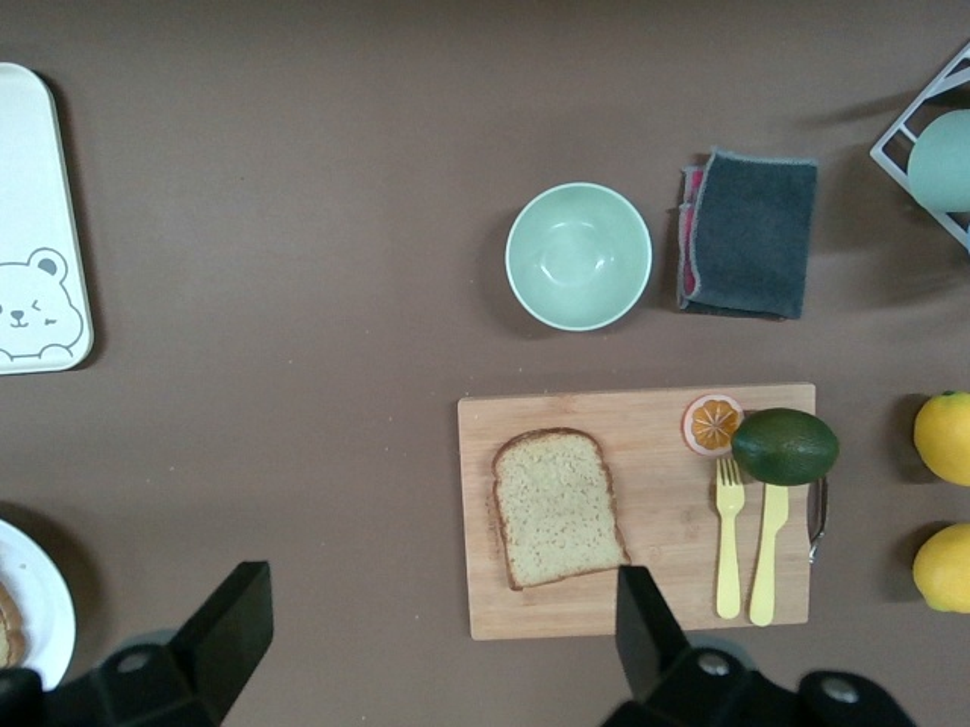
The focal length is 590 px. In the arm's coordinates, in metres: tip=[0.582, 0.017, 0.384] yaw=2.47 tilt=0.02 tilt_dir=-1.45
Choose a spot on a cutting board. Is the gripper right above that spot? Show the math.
Cutting board: pixel (661, 480)
Where the gripper would land: (478, 387)
Offset right in the picture: about 0.168 m
Offset up in the picture: about -0.090 m
Picture right, in the arm's axes = (cos(yaw), sin(yaw)) = (cos(2.47), sin(2.47)) = (-0.783, 0.622)
Picture up, in the arm's axes = (-sin(yaw), cos(yaw)) = (-0.622, -0.783)
Move = offset right * picture right + offset up * picture up = 0.168 * (-0.783, 0.622) + (-0.090) * (-0.622, -0.783) = (-0.076, 0.175) m
Target = tip + move = (0.582, 0.017) + (-0.076, 0.175) = (0.506, 0.192) m
Distance to move = sqrt((-0.076)^2 + 0.175^2) = 0.191 m
Lined up (within 0.02 m)? 0.191 >= 0.02, so no
